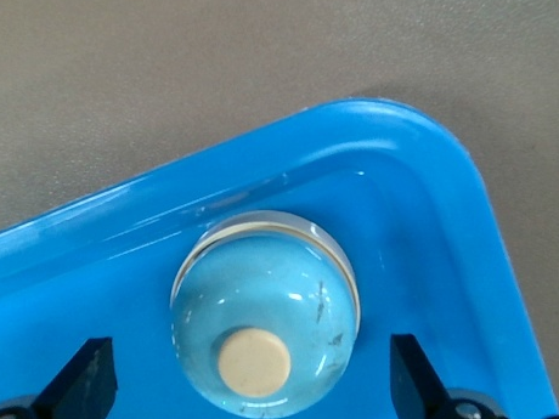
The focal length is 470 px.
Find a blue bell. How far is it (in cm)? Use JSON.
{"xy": [264, 313], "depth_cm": 12.9}
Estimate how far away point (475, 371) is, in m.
0.15
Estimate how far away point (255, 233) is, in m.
0.15
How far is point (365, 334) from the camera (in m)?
0.17
